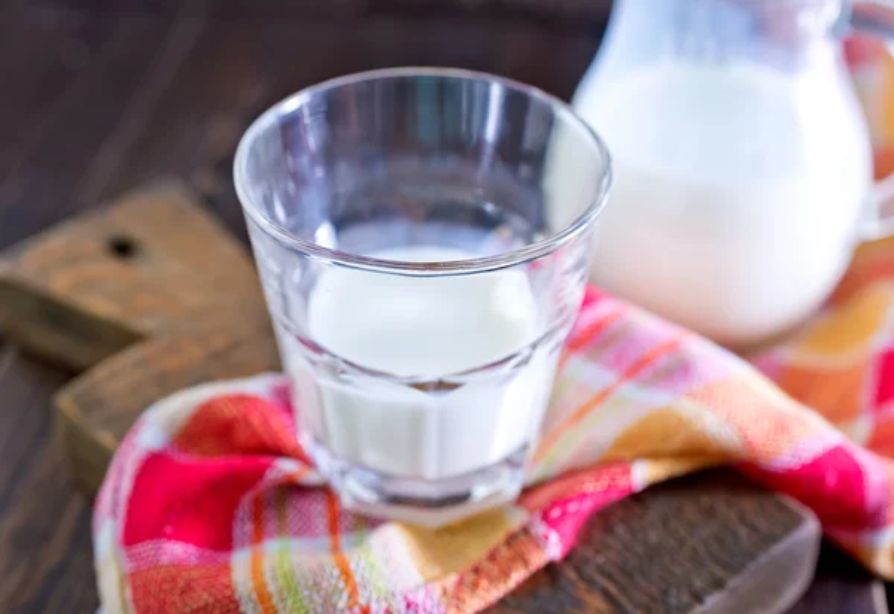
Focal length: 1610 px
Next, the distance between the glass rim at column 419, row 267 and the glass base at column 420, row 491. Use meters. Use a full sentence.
Measured in 3D, the distance from the glass rim at column 419, row 267 to the glass base at column 420, row 491 is 0.077 m.

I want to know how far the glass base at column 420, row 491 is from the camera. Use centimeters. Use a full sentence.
The camera sees the glass base at column 420, row 491 at a depth of 39.7 cm.

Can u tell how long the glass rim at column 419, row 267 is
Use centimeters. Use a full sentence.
The length of the glass rim at column 419, row 267 is about 8.3 cm.

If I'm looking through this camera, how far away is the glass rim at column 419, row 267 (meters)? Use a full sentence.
The z-distance from the camera to the glass rim at column 419, row 267 is 0.342 m.

